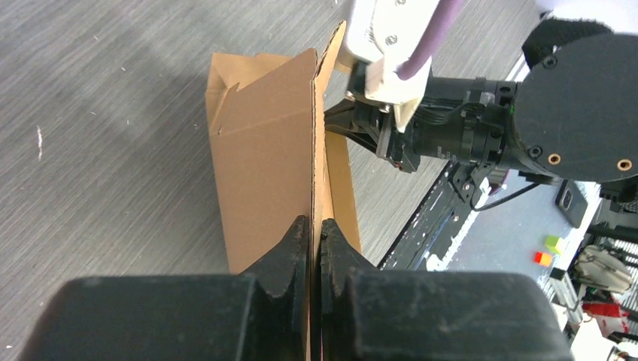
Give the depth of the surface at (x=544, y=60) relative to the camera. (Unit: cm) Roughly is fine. 13
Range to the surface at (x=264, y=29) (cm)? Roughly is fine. 32
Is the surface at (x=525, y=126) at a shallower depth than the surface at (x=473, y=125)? Yes
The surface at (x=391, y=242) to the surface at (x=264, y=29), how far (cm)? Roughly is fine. 32
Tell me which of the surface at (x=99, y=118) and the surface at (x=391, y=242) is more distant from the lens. surface at (x=391, y=242)
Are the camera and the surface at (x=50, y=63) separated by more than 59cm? No
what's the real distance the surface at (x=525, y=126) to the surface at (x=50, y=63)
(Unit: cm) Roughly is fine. 31
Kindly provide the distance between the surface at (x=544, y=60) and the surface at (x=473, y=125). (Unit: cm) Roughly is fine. 7
